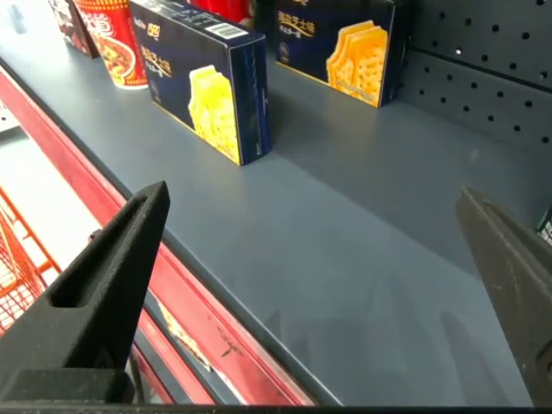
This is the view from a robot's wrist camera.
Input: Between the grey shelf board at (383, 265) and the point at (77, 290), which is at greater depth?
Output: grey shelf board at (383, 265)
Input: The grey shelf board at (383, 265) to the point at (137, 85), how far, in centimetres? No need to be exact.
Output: 35
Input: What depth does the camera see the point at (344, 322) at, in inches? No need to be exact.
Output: 9
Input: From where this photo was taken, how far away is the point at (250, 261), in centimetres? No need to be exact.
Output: 26
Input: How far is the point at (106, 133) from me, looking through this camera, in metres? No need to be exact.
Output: 0.38
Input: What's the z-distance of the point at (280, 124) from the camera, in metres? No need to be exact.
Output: 0.37
